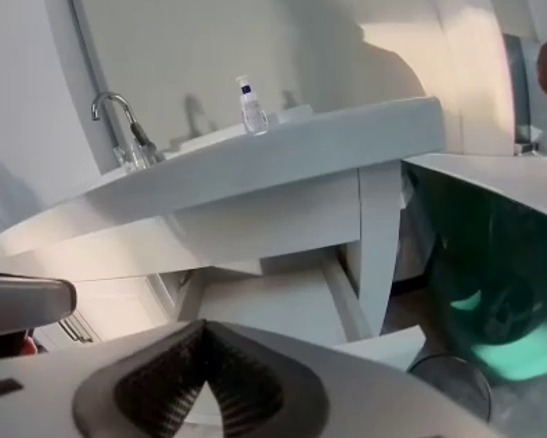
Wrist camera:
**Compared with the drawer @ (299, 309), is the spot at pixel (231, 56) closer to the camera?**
Nope.

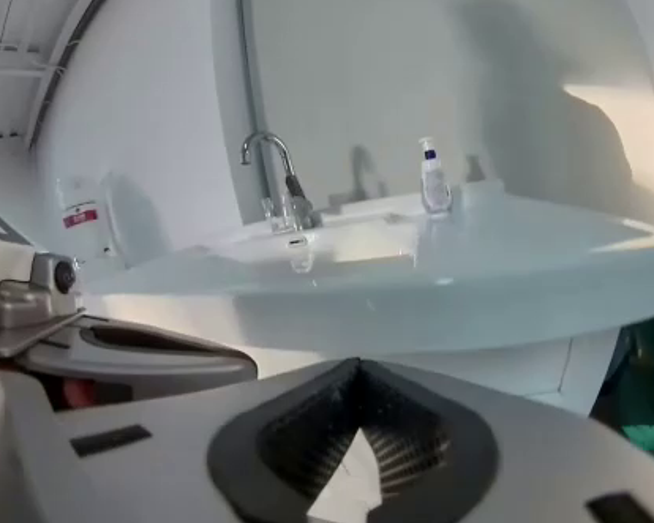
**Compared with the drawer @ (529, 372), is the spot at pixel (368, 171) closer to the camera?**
Nope.

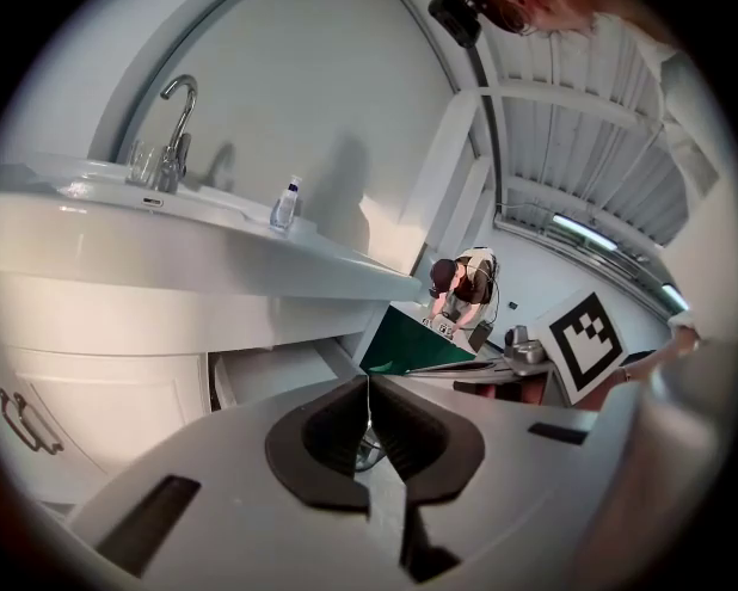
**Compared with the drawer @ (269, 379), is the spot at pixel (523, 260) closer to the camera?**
Nope.

